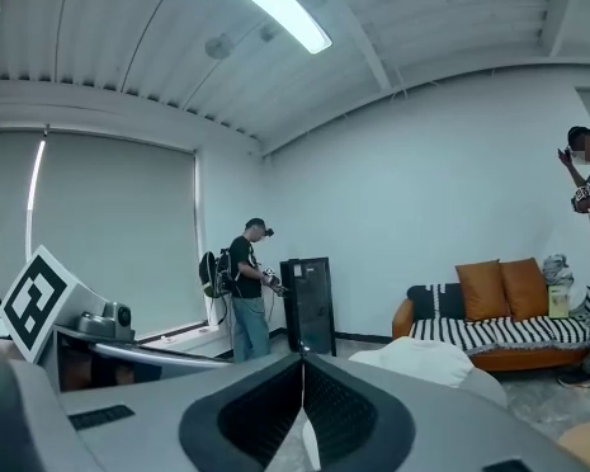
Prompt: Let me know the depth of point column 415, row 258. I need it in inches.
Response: Close to 66.0 inches.

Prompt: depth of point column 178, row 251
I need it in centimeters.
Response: Maybe 201.3 centimeters.

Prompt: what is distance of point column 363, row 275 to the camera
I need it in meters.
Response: Looks like 2.018 meters.

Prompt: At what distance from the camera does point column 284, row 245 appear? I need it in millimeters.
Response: About 2732 millimeters.

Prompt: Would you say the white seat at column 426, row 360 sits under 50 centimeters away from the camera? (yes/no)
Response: No.

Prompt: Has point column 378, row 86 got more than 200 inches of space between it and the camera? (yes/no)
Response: No.

